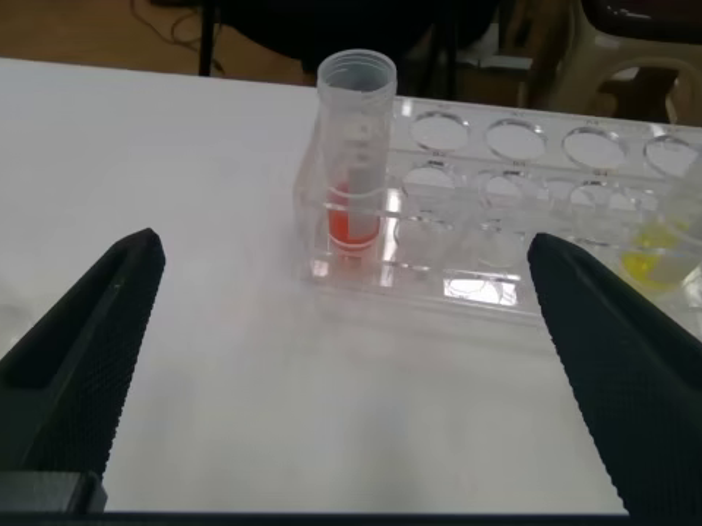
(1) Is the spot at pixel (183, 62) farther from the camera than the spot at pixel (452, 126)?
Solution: Yes
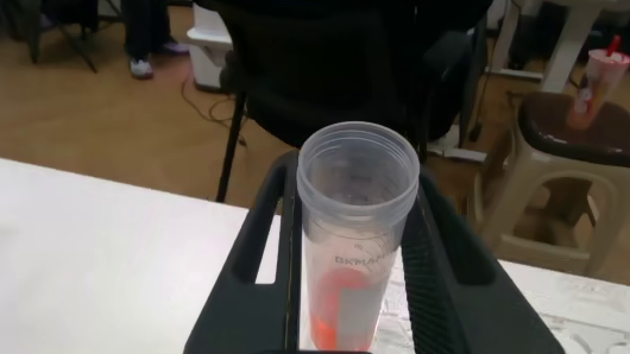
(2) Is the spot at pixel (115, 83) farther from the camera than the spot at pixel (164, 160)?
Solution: Yes
